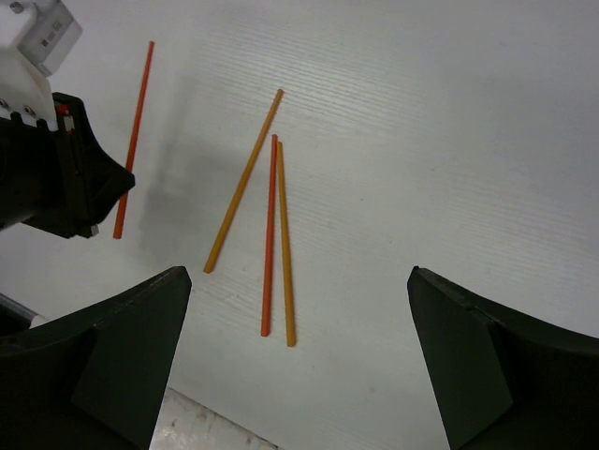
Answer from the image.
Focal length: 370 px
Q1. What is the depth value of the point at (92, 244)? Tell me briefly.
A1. Estimated at 40.3 cm.

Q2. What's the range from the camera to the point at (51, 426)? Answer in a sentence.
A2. That's 7.0 cm.

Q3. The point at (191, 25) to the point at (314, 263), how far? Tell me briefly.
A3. Looks like 26.5 cm.

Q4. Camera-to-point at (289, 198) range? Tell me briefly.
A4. Looks like 33.9 cm.

